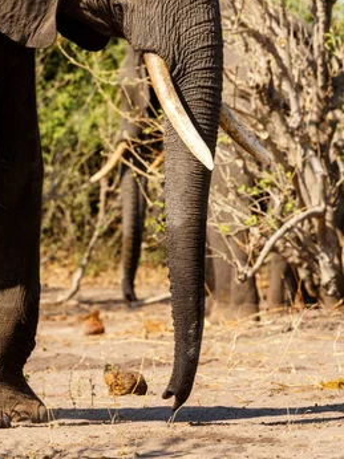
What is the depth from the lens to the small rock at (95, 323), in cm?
2248.4
